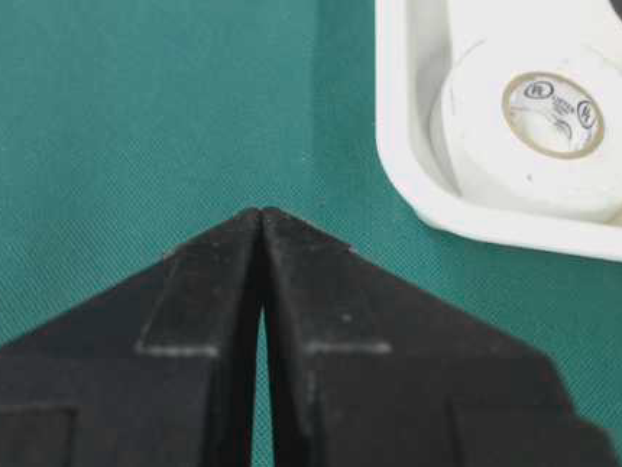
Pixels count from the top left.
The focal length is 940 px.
Prompt: Depth order question: does the spot at (496,463) come after the spot at (36,317) going away from the camera?
Response: No.

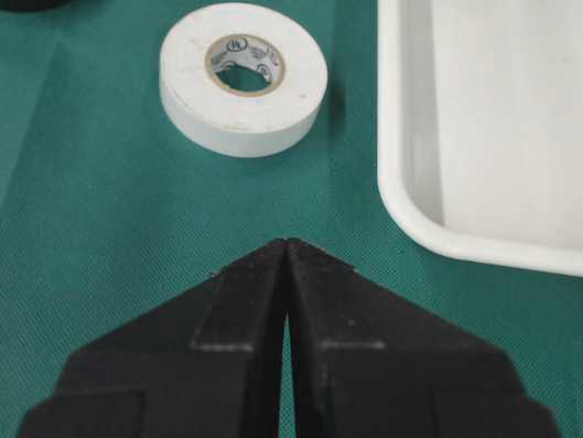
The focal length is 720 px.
Prompt: Depth order question: does the spot at (172,171) come after the spot at (193,300) going away from the camera?
Response: Yes.

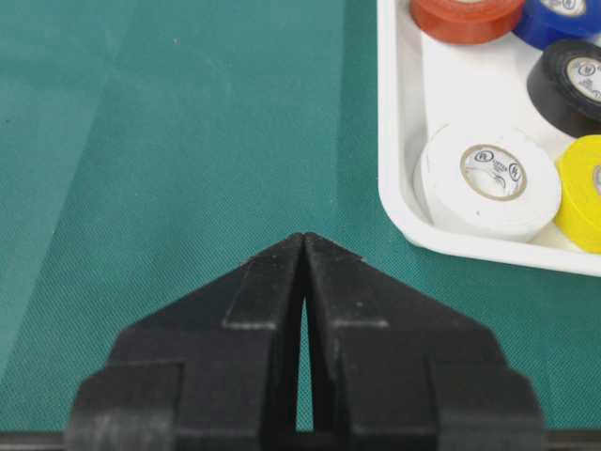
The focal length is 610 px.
Prompt: Depth order question: does the spot at (470,19) come after the spot at (53,329) going away from the camera?
Response: Yes.

